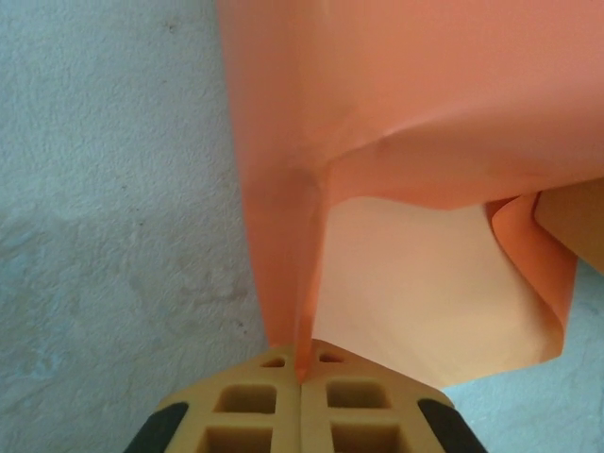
Check: pixel 243,436 nearer than 3 cm to camera?
No.
Say how far pixel 67,70 is from pixel 214,299. (in cm)
7 cm.
Estimate how far from the lens the paper located at 284,245 is. (in cm)
11 cm.
Range to pixel 192,260? (in cm)
10 cm.
Which would the camera see as farther away: pixel 121,204 or pixel 449,339?
Pixel 449,339.
Say which is nearer to the lens: pixel 214,299 or pixel 275,433.
Pixel 275,433.
How far does pixel 67,70 lie from the point of view of this shot? (in cm)
10 cm.
How far from pixel 275,433 is the paper located at 284,245? (in cm)
6 cm.
